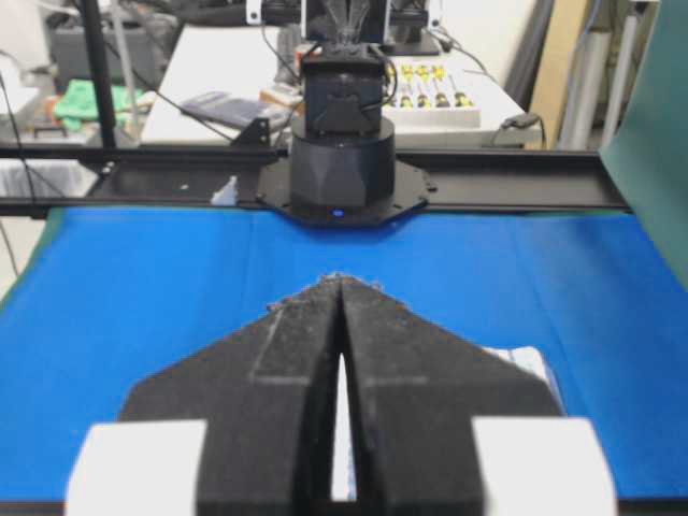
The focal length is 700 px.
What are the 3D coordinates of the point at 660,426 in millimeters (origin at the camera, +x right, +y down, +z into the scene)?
(239, 118, 520)

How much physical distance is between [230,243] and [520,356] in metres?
0.328

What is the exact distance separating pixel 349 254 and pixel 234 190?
7.84 inches

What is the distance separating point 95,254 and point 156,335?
0.167 meters

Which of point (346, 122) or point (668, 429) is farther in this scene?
point (346, 122)

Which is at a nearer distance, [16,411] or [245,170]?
[16,411]

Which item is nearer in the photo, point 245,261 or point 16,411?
point 16,411

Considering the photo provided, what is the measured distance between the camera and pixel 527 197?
33.75 inches

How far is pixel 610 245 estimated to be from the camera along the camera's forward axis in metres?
0.761

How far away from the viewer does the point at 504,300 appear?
2.167 feet

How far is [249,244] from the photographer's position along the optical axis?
2.424ft

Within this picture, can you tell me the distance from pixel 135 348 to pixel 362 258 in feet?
0.820

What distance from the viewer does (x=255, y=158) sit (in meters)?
0.922

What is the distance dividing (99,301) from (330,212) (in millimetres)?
261

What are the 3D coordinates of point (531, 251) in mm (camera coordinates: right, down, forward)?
(204, -18, 744)

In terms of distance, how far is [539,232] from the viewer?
781mm

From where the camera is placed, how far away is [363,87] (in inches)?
27.08

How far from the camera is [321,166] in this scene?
746 millimetres

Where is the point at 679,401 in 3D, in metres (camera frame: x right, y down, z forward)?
(0.265, 0.104, 0.544)

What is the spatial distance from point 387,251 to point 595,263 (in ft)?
0.707

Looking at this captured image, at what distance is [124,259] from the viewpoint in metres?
0.707
